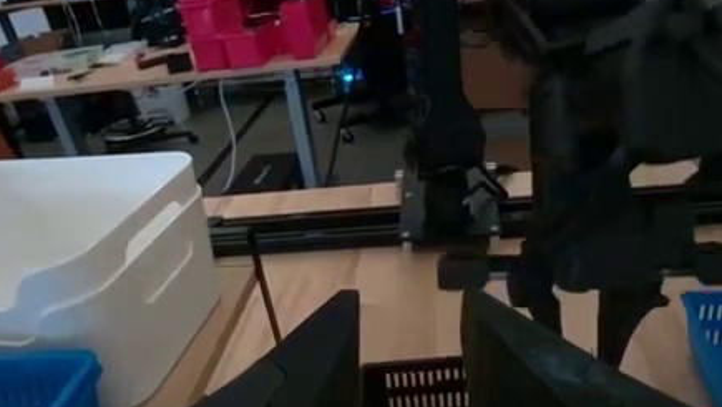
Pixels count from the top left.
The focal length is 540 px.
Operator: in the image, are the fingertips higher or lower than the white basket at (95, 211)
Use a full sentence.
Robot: In the image, the fingertips appear lower than the white basket at (95, 211).
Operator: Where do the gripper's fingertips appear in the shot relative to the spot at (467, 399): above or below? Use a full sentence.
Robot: The gripper's fingertips appear above the spot at (467, 399) in the shot.
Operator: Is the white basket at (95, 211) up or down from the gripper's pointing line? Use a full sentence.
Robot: To aim directly at the white basket at (95, 211), the end effector must shift, in its own frame, down.
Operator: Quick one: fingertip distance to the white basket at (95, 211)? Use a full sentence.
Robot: The gap from the gripper tips to the white basket is around 35.2 cm.
